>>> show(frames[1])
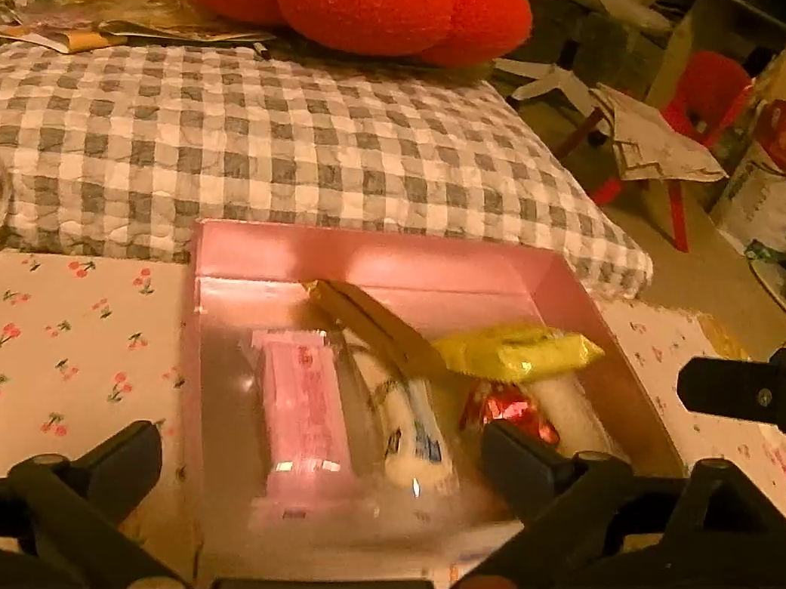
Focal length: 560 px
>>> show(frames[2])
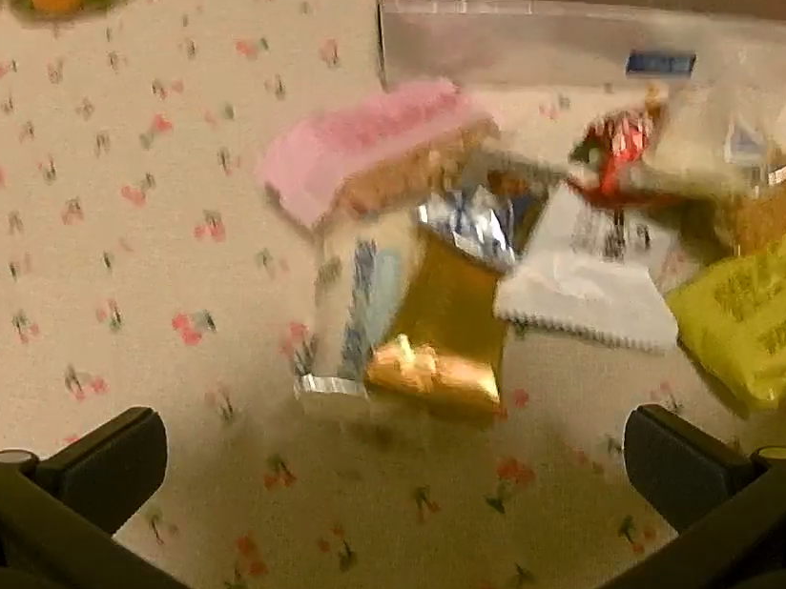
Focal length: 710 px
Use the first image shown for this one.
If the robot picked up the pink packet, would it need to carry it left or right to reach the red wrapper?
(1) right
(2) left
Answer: 1
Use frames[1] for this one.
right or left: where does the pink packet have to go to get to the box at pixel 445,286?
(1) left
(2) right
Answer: 2
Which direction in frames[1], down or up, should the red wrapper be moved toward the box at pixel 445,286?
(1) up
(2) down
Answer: 1
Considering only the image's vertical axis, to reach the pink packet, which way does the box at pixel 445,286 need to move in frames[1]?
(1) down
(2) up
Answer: 1
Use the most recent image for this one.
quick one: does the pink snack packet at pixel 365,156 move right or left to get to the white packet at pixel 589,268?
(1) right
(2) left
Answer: 1
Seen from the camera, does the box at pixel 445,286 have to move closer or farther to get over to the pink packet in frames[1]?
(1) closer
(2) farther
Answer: 1
